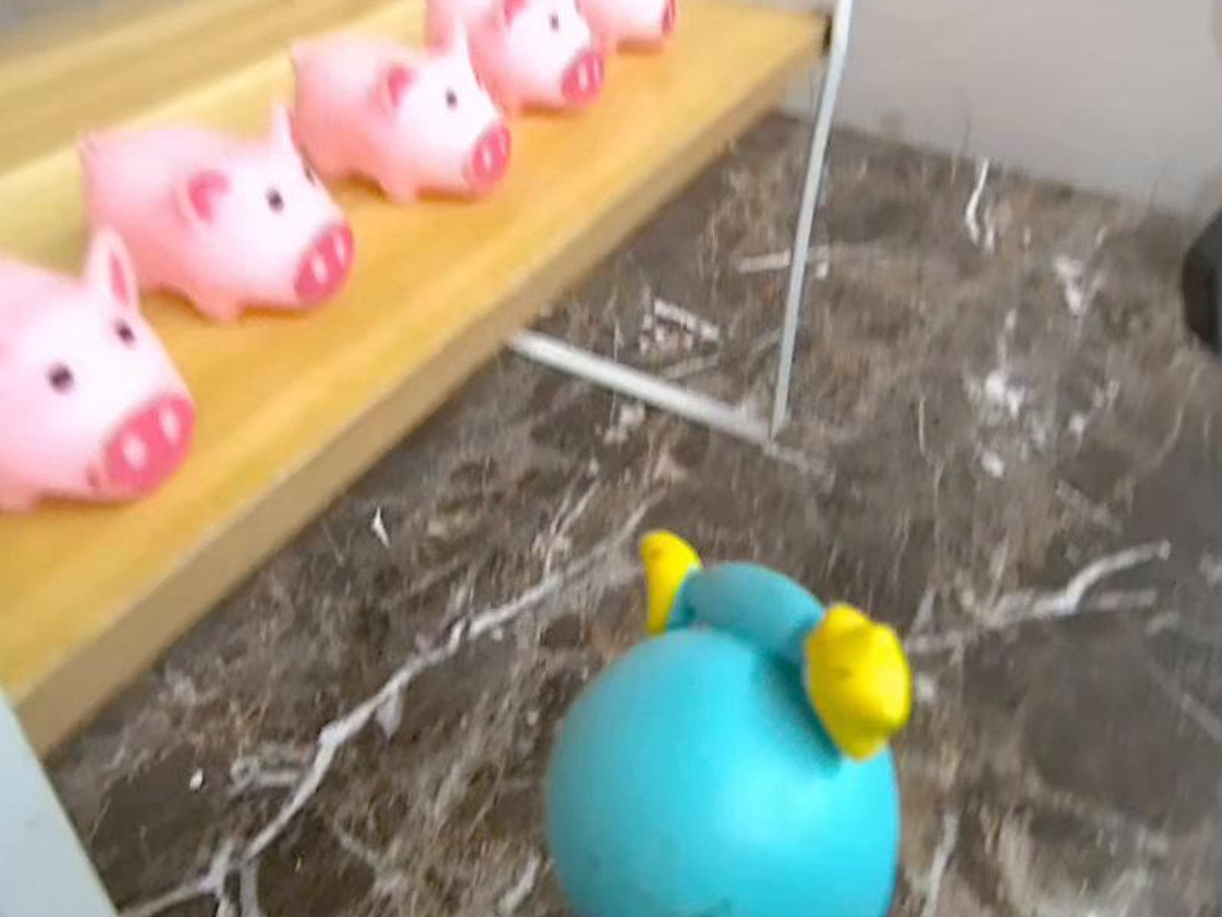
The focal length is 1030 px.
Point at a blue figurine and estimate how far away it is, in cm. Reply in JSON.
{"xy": [722, 799], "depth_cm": 7.5}
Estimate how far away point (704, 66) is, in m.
0.290
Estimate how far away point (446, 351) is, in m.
0.188
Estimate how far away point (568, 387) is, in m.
0.440
